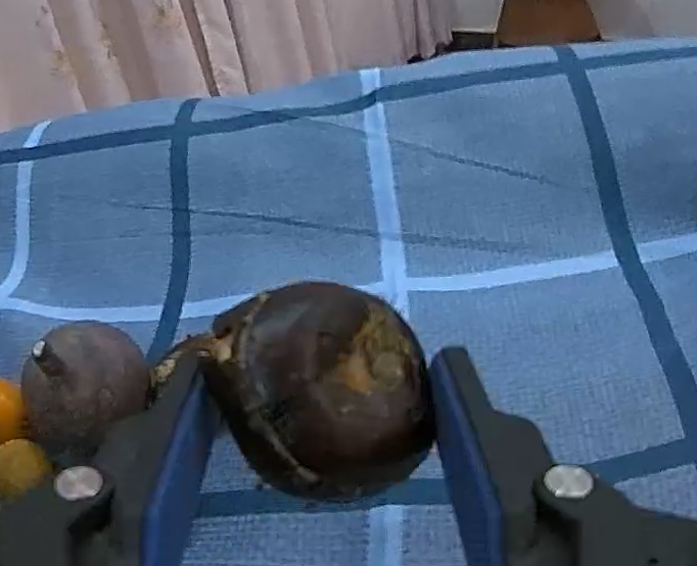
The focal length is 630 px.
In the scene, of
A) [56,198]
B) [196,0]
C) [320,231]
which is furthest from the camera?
[196,0]

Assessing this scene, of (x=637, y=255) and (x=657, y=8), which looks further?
(x=657, y=8)

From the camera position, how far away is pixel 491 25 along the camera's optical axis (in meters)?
2.390

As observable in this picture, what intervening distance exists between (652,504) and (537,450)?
0.112 m

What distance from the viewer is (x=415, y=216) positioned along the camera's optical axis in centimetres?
28.8

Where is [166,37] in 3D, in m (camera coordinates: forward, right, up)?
(1.309, -0.417, 0.556)

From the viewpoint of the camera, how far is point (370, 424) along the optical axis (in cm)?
10.6

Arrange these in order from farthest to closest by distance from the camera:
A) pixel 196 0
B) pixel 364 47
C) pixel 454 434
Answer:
pixel 364 47, pixel 196 0, pixel 454 434

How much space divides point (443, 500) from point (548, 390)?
0.057 metres

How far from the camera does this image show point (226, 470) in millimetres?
212

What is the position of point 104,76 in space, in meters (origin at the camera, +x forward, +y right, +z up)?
(1.273, -0.547, 0.455)

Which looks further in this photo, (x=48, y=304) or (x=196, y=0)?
(x=196, y=0)

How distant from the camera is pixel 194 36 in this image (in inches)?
56.79

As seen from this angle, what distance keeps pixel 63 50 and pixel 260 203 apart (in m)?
1.098

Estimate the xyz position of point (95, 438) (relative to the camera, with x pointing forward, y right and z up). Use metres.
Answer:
(0.206, -0.089, -0.057)

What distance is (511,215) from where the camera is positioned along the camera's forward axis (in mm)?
278

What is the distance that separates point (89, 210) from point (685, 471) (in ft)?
1.015

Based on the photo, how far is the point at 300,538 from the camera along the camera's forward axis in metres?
0.185

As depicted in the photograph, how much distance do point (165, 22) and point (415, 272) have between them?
124.9cm

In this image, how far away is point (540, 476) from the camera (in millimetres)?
80

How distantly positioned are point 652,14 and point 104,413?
249.6 centimetres

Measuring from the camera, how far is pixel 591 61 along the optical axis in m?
0.286
